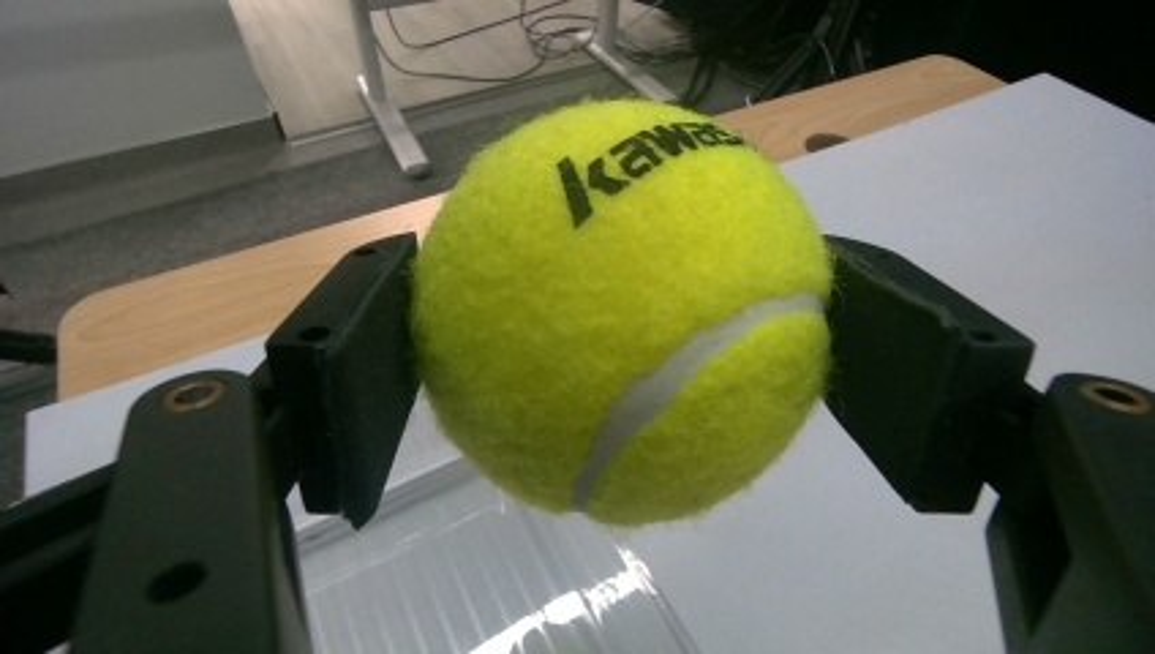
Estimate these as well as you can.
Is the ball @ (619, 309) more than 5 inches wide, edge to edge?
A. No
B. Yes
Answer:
A
